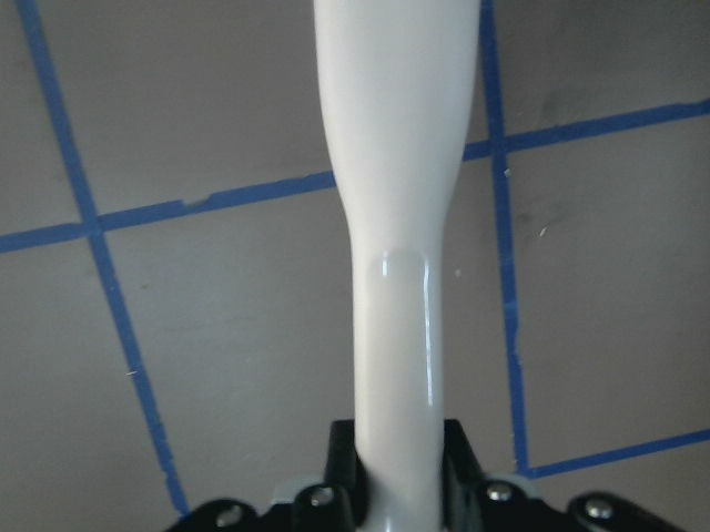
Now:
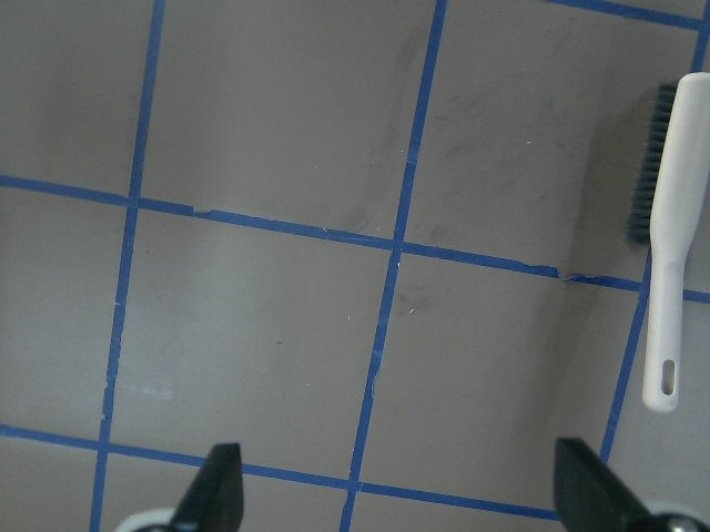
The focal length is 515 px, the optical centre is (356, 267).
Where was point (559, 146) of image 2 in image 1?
out of view
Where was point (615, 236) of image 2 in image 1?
out of view
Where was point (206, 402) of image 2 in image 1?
[307, 445]
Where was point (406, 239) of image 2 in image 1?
[508, 132]
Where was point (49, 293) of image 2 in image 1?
[38, 388]
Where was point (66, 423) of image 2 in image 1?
out of view
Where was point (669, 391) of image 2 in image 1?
out of view
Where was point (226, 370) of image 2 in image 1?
[318, 398]
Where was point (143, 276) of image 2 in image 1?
[156, 320]
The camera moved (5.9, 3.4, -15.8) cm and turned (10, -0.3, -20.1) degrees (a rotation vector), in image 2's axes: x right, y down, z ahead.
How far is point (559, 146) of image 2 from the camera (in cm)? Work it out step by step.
Same point in image 1: out of view, so can't triangulate
Estimated depth ≈ 46.2 cm
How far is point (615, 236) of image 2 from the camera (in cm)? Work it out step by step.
Same point in image 1: out of view, so can't triangulate
Estimated depth ≈ 47.3 cm
